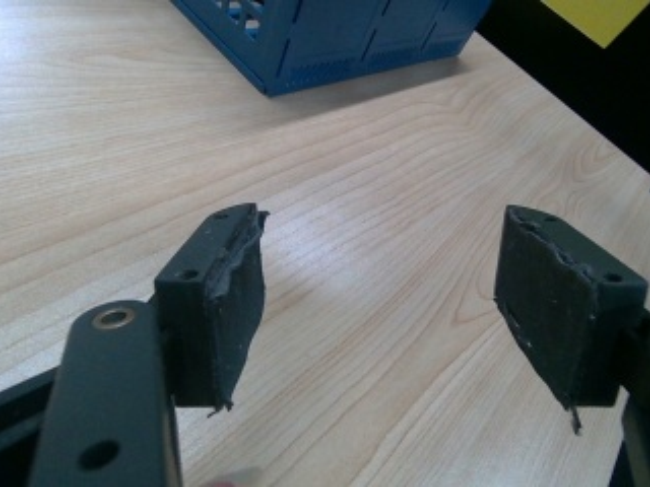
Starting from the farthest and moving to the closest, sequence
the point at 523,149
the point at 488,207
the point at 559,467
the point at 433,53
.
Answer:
the point at 433,53 → the point at 523,149 → the point at 488,207 → the point at 559,467

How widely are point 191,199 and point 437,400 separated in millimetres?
144

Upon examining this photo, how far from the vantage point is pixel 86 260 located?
6.93 inches

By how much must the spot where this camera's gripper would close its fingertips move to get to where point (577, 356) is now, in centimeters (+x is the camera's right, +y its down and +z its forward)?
(2.9, 1.9, -3.4)

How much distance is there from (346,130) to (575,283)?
0.746 feet

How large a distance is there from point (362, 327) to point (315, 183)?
0.09 meters

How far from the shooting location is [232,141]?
24.4 centimetres

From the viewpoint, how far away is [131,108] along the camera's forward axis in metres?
0.23

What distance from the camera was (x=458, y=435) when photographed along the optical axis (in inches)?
7.19

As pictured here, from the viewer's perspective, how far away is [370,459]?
0.17 metres

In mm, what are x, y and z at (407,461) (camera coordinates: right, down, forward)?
(32, 85, 169)

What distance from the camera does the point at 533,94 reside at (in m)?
0.44

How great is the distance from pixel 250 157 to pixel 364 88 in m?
0.13

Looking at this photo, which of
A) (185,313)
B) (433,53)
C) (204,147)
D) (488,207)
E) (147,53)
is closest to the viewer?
(185,313)

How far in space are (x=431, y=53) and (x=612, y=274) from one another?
1.186ft

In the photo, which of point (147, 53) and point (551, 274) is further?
point (147, 53)

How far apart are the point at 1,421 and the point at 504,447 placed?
0.18 meters

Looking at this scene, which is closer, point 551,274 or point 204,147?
point 551,274

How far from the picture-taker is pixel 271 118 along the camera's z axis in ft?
0.88

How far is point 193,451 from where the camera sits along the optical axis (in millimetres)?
149

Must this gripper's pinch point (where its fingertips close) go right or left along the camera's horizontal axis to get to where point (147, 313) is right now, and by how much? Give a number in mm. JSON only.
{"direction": "left", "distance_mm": 47}

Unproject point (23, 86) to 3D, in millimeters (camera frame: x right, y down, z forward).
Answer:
(-143, -75, 218)

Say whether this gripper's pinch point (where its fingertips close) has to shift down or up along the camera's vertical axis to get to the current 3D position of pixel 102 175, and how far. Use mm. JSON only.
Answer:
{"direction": "up", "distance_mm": 32}

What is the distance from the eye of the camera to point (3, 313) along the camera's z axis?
6.12 inches

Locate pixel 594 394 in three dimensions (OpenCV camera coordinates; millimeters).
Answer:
(50, 28, 79)

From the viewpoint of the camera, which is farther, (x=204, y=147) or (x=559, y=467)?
(x=204, y=147)

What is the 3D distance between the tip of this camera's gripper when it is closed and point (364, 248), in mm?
118
